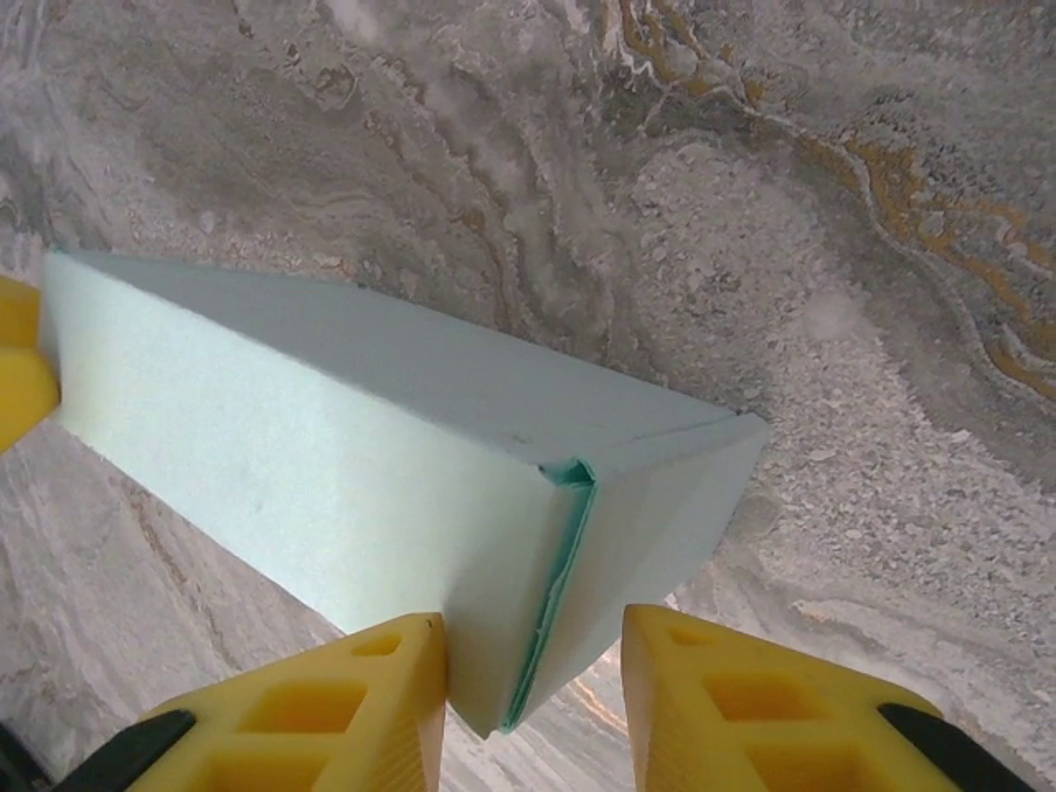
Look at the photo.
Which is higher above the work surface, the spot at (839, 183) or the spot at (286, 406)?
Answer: The spot at (286, 406)
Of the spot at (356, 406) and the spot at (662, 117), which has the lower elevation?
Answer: The spot at (662, 117)
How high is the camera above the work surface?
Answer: 0.173 meters
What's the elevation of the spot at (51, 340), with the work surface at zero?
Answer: 0.102 meters
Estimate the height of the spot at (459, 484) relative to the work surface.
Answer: 0.105 meters
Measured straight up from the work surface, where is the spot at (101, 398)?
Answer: 0.103 meters
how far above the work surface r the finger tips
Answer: 0.096 meters
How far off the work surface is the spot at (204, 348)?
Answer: 0.104 meters
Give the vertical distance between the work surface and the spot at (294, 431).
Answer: 0.104 meters
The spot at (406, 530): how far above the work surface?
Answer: 0.104 meters
